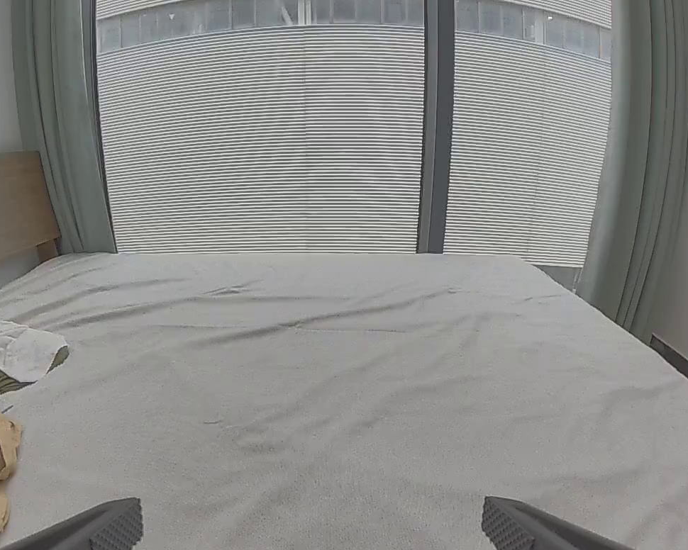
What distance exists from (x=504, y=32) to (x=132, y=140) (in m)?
1.554

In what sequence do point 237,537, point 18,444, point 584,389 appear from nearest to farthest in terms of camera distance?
point 237,537 → point 18,444 → point 584,389

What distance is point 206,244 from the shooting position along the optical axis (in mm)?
1514

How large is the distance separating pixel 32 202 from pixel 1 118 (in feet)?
1.264

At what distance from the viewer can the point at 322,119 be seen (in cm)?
141.6

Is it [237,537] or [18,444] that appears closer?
[237,537]

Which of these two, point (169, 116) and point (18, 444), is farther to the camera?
point (169, 116)

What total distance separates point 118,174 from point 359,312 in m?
1.270

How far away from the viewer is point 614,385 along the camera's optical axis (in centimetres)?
57.2

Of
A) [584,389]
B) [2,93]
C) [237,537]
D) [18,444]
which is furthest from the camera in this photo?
[2,93]

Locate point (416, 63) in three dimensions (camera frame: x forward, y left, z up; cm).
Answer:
(137.6, -29.8, 84.5)

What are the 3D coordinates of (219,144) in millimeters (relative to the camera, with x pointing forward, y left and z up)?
(1415, 494, 539)

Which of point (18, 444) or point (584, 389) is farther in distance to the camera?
point (584, 389)

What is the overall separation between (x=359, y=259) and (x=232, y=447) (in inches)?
36.76

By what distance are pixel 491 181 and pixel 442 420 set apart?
46.19 inches

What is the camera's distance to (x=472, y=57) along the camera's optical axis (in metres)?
1.281

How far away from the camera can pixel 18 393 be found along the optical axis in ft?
1.582

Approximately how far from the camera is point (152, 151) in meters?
1.401

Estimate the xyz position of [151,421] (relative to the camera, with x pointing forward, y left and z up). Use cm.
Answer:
(46.1, 27.8, -20.8)

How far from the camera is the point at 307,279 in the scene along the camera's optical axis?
107.1 cm

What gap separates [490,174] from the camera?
1.401 meters

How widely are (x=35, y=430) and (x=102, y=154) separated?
1362mm

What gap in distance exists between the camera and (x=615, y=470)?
378 millimetres
